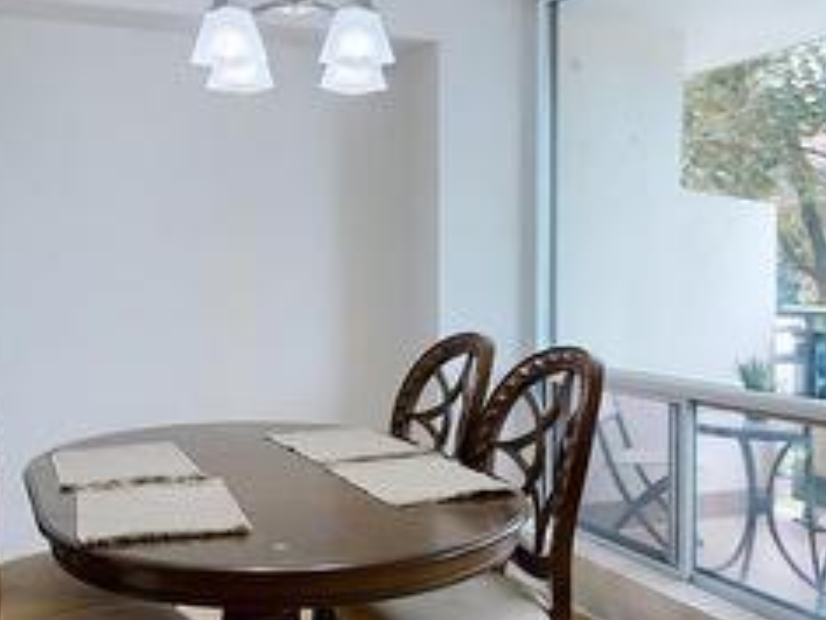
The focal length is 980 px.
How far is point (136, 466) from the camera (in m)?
2.352
